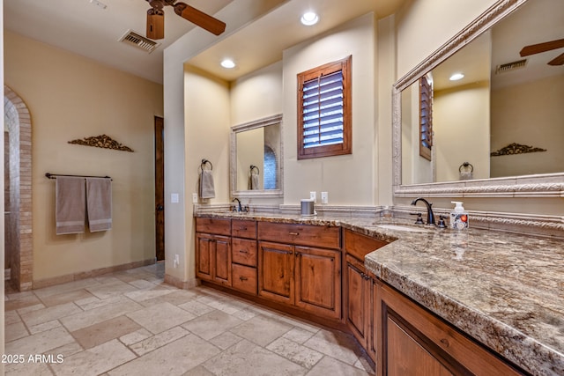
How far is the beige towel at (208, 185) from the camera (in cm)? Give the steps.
Endpoints: (205, 169), (208, 198)
Actual span ≈ 37.4 cm
Apparent span = sqrt((208 - 205)^2 + (198 - 169)^2) = 29 px
Focal length ≈ 260 px
Distance = focal length * actual span / apparent span = 260 * 37.4 / 29 = 335.3 cm
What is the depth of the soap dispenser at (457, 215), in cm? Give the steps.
Endpoints: (459, 201), (459, 229)
Actual span ≈ 16.8 cm
Apparent span = 229 - 201 = 28 px
Distance = focal length * actual span / apparent span = 260 * 16.8 / 28 = 156.0 cm
